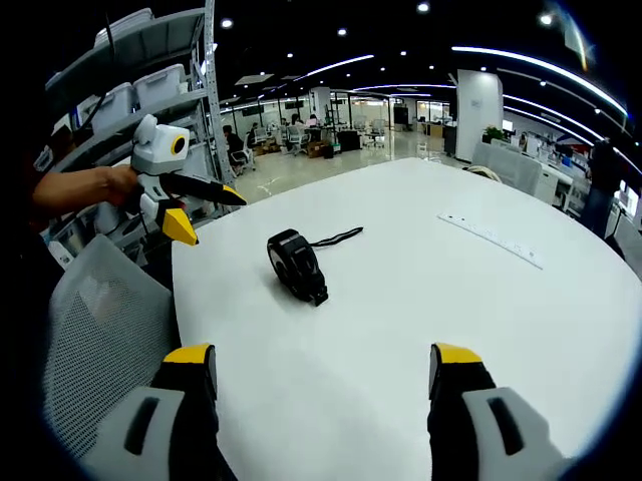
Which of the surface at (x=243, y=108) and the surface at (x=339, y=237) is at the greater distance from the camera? The surface at (x=243, y=108) is the more distant one.
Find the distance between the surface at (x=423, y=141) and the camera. Its depth is about 194.9 inches.
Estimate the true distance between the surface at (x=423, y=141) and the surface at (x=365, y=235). Roughly 237.7 inches.
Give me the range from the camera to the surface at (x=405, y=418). It's roughly 5.8 inches from the lens.
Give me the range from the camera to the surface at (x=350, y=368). 8.1 inches, roughly.
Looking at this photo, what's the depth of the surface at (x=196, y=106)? Looks like 37.4 inches.
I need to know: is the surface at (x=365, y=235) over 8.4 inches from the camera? Yes
